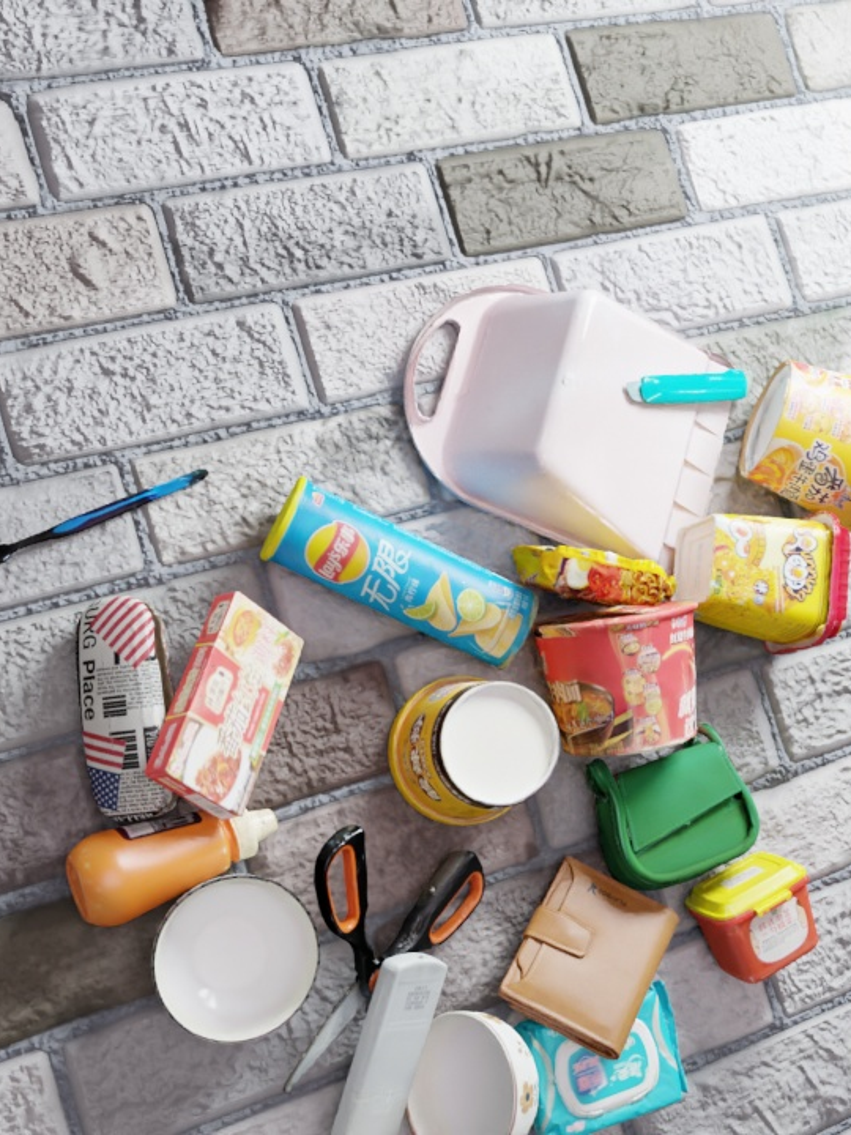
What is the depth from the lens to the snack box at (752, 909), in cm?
119.3
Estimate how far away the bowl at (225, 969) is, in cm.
104.6
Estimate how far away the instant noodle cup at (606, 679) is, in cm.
116.0
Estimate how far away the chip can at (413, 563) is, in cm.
113.5
